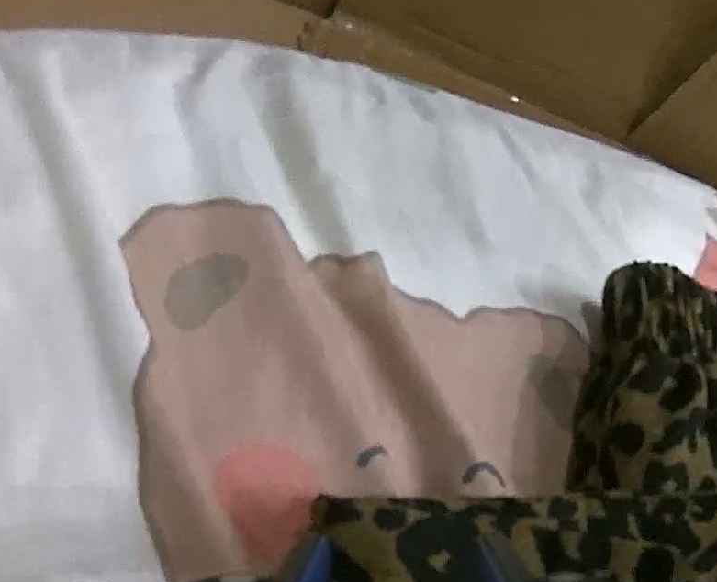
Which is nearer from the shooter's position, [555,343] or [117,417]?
[117,417]

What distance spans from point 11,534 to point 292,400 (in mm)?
93

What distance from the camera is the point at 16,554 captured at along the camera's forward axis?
150 millimetres

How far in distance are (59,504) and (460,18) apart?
0.324m

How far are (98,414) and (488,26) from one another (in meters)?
0.303

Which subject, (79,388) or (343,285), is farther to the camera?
(343,285)

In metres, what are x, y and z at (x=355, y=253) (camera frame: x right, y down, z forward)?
(-0.001, -0.014, 0.246)

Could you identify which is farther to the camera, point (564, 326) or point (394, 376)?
point (564, 326)

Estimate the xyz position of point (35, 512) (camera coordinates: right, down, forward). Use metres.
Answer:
(-0.087, 0.056, 0.158)

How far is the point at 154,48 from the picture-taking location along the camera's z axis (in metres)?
0.269

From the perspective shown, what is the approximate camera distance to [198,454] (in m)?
0.185

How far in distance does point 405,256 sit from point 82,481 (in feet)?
0.476

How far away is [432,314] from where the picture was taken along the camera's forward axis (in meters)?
0.247

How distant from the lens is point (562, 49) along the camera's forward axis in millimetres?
371

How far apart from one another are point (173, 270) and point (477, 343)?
113 mm

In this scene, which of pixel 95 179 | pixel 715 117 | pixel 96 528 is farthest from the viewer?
pixel 715 117

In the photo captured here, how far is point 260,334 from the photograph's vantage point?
8.42 inches

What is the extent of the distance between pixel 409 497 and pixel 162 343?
0.293 feet

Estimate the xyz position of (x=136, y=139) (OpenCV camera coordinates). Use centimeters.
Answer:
(-8.1, -5.7, 23.6)

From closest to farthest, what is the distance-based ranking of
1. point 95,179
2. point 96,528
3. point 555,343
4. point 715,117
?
point 96,528
point 95,179
point 555,343
point 715,117

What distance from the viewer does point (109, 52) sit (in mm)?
258

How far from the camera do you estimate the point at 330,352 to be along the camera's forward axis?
0.714 feet

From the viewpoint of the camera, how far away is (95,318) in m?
0.194
